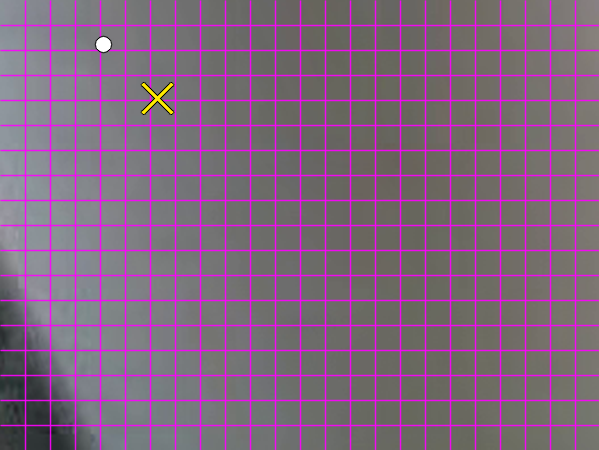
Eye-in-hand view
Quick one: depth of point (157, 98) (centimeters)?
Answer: 4.6
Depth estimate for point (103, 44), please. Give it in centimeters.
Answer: 4.5
